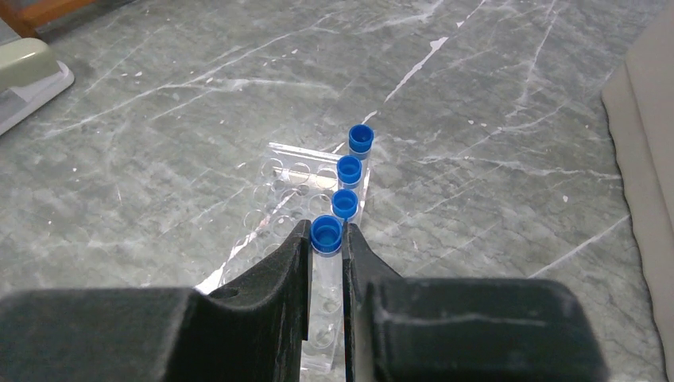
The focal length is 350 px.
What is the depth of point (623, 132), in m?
0.260
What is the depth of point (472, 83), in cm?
30.7
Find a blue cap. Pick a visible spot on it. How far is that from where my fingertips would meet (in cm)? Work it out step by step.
Where the fingertips would meet: at (329, 233), depth ≈ 14.9 cm
Blue cap: at (361, 133), depth ≈ 17.9 cm
Ahead = object depth - fingertip depth = 17.9 - 14.9 = 3.0 cm
Right of the fingertips ≈ 1.5 cm
Down from the fingertips ≈ -4.8 cm
Straight-line distance = √(ahead² + right² + down²) = √(3.0² + 1.5² + (-4.8)²) = 5.9 cm
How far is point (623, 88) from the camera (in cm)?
26.3
